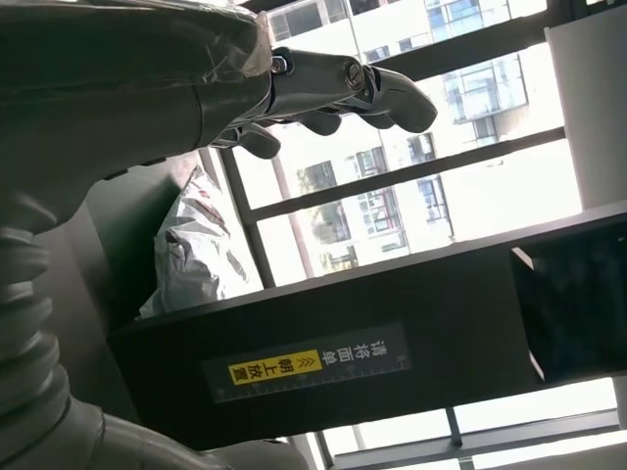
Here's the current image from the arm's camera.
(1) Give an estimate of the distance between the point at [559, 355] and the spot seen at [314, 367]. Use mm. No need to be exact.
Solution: 245
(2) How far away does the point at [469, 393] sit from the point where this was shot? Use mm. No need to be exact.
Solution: 423
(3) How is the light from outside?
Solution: Very bright and overexposed
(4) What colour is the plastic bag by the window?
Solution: White or silvery
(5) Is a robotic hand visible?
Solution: Yes, a robotic hand is visible at the top.
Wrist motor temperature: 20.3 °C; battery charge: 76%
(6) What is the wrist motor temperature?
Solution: The wrist motor temperature is 20.3 °C.
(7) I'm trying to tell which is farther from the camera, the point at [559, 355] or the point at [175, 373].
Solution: point at [175, 373]
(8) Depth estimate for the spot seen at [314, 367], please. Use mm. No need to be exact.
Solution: 442
